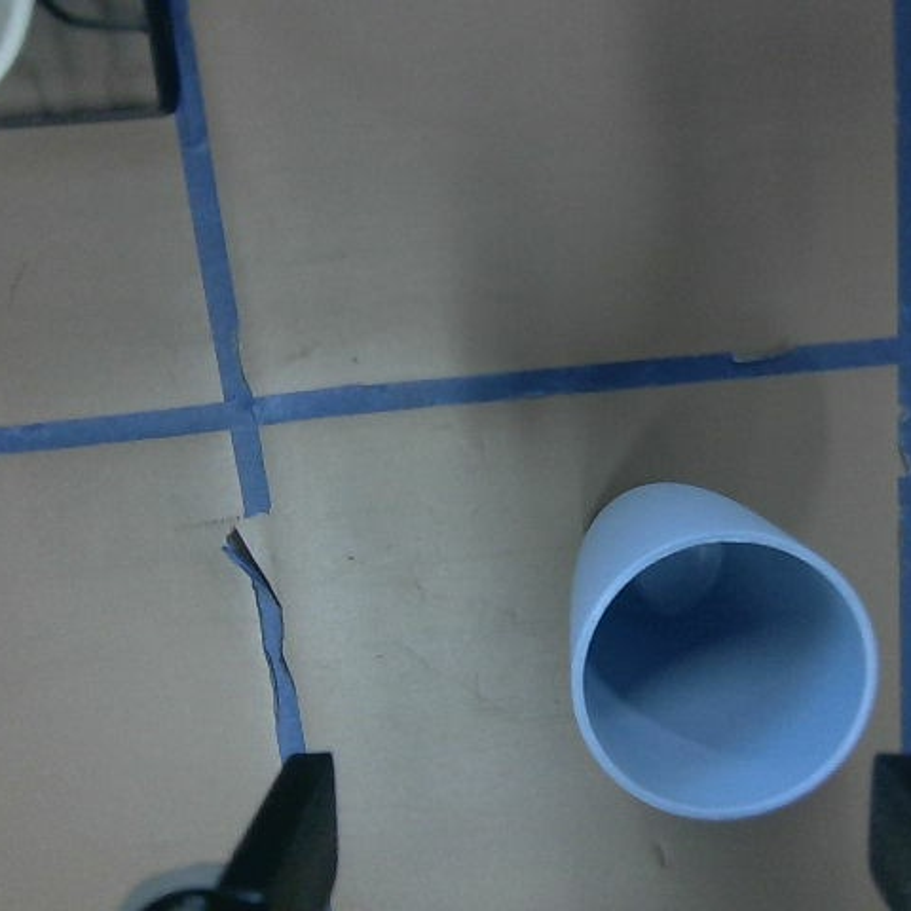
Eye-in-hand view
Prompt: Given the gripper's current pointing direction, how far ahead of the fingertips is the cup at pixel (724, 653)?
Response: 13.6 cm

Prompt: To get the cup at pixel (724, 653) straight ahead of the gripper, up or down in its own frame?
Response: down

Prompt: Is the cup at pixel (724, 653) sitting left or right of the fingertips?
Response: right

